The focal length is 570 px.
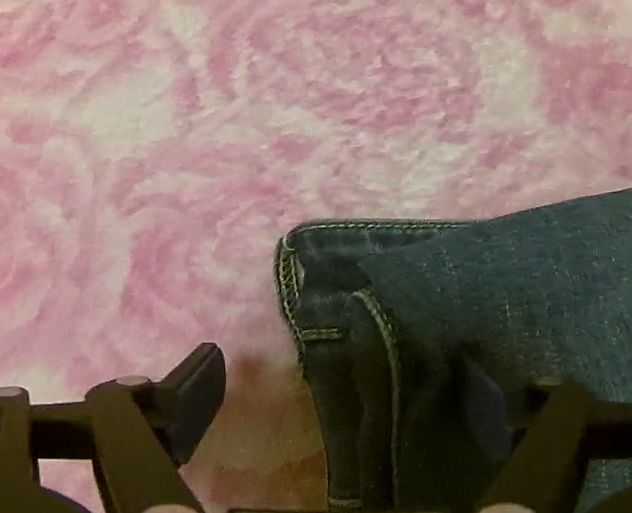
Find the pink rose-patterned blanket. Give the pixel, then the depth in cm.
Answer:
[197, 34], 22.1 cm

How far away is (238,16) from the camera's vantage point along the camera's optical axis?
22.5 centimetres

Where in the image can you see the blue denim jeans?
(620, 294)

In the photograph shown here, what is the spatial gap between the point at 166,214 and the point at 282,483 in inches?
4.16

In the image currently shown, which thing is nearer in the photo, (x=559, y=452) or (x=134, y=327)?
(x=559, y=452)

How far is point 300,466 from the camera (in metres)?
0.19

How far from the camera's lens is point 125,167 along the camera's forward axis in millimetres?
210

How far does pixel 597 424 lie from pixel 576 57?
0.22m

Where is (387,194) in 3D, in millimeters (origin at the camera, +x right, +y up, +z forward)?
(27, 23, 215)

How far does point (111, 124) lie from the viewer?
0.21 metres

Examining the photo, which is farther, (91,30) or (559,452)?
(91,30)

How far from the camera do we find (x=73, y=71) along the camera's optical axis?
0.21 m

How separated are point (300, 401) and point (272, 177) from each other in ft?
0.27

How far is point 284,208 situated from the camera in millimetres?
211

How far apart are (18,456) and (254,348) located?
12.5cm

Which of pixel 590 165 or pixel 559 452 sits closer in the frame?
pixel 559 452

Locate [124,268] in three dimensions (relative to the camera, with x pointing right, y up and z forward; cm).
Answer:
(-7.1, -0.5, 20.4)

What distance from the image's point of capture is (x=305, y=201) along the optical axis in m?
0.21

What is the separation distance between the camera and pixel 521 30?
0.24m
